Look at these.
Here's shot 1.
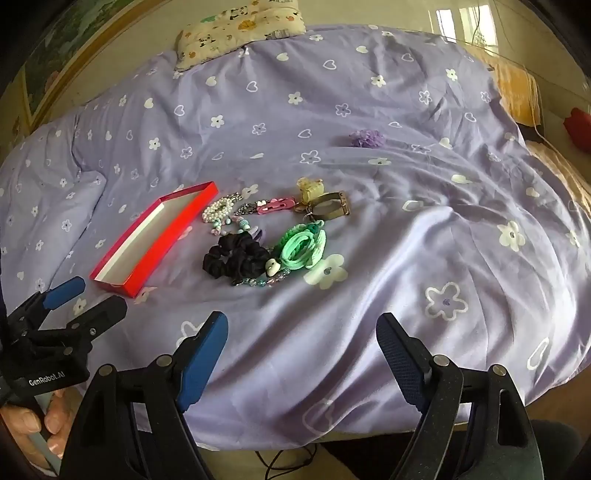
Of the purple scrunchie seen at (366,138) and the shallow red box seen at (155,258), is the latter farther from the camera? no
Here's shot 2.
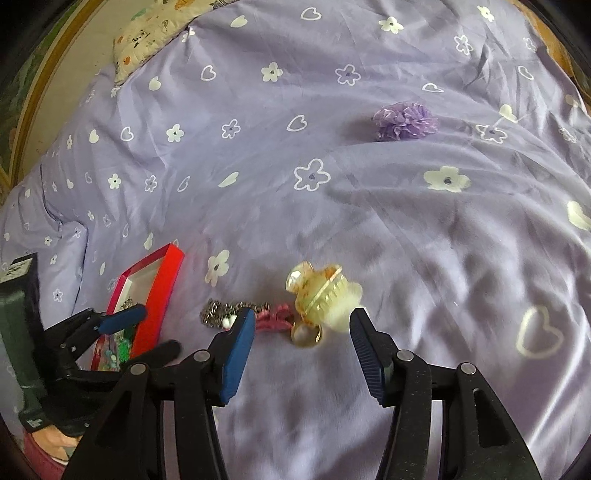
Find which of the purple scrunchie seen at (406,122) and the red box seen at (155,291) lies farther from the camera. the red box
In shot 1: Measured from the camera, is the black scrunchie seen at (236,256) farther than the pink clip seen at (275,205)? no
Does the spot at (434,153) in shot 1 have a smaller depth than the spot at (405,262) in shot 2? no
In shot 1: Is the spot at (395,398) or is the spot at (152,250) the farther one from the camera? the spot at (152,250)
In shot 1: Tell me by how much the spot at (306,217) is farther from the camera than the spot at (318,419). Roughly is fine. approximately 7 inches
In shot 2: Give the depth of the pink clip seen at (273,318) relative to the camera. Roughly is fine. approximately 6 inches
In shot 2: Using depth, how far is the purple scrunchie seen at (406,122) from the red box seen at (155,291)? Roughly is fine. approximately 14 inches
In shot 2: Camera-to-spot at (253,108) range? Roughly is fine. approximately 14 inches
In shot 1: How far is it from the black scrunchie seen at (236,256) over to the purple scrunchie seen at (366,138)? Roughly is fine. approximately 14 inches
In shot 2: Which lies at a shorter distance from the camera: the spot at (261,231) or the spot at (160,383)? the spot at (160,383)
